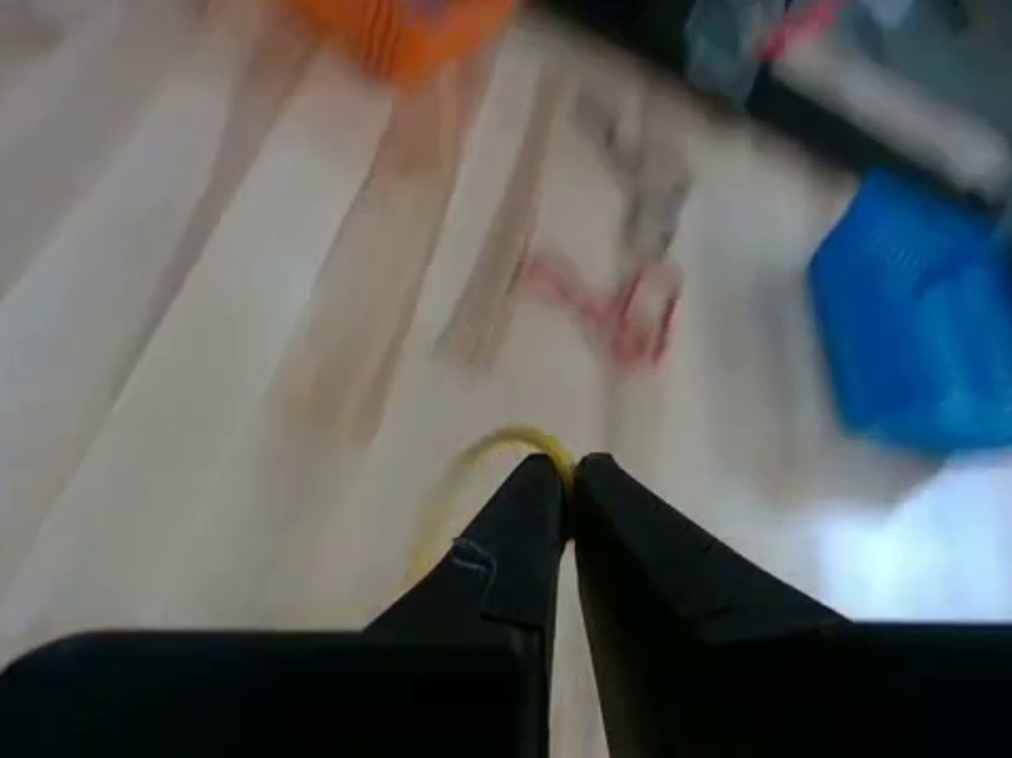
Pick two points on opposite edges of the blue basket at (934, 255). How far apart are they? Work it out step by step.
Physical size ~ 16.4 cm
Opposite edges: (872, 175), (970, 449)
Apparent size = sqrt((970 - 872)**2 + (449 - 175)**2) = 291 px
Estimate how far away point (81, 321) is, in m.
0.24
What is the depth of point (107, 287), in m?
0.25
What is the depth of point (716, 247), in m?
0.41
